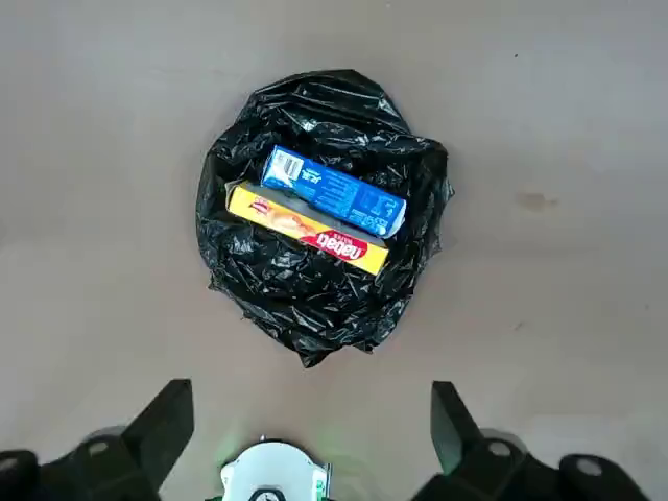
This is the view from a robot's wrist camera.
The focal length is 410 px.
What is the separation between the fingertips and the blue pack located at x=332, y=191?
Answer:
36.8 cm
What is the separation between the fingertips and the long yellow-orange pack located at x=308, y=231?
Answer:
33.6 cm
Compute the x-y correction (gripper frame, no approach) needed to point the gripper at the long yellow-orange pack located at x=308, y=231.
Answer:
left 3.0 cm, up 3.9 cm
